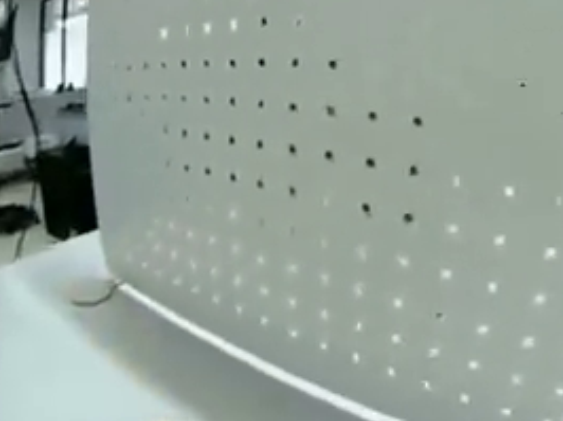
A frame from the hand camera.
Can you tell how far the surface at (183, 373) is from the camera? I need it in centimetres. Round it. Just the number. 34
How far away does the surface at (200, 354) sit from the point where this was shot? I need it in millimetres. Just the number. 361
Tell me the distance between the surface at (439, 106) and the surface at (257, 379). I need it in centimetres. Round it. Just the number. 24
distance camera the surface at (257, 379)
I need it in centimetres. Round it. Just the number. 33
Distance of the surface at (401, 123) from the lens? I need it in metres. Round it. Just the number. 0.22
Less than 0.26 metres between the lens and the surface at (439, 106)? Yes.
